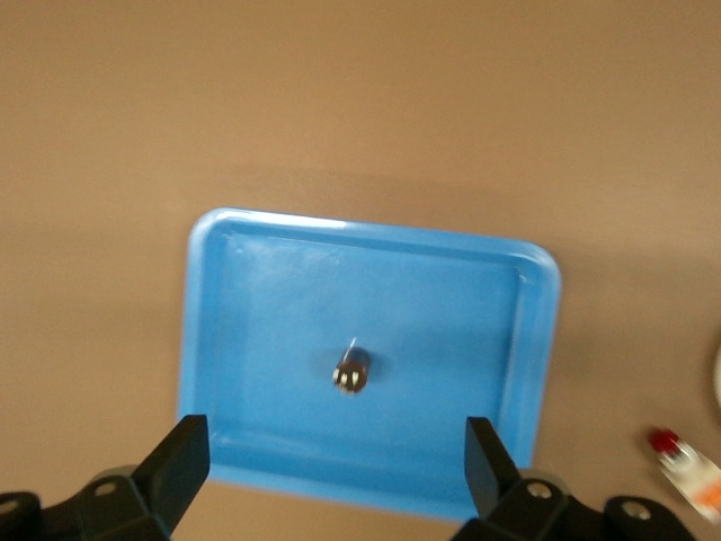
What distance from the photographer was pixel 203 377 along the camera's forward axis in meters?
0.428

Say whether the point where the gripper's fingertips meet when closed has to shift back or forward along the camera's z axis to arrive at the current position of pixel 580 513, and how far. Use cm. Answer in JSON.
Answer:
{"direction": "back", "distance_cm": 6.1}

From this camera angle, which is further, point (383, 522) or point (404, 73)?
point (383, 522)

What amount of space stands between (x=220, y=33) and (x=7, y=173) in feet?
0.850

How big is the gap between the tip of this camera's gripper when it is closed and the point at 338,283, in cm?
26.3

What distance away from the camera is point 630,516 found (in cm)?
9.4

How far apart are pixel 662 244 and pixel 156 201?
478mm

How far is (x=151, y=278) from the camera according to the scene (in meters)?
0.436

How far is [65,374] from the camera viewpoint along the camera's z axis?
456mm

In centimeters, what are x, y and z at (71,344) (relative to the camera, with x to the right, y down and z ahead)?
(-30.5, 7.2, 45.1)

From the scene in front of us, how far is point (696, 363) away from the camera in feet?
1.313

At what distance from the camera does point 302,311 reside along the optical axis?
1.399 ft

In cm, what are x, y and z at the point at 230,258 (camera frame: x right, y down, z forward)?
(-13.1, -1.6, 42.7)

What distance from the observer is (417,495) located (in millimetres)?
414

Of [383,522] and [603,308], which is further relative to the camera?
[383,522]

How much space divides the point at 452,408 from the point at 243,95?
1.179 ft

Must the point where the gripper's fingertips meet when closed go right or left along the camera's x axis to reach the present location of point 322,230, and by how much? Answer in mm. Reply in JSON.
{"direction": "left", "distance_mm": 27}

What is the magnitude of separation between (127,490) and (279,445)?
1.179 feet

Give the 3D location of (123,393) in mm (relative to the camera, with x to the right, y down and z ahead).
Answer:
(-251, 124, 452)

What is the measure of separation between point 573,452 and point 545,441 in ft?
0.095

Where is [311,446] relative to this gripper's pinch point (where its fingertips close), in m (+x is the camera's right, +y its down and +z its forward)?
(-0.043, 0.111, 0.276)

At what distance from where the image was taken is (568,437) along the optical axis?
41.8cm

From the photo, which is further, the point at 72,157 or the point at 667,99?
the point at 72,157

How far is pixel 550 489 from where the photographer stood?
4.06 inches

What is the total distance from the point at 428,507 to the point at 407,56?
0.417 m
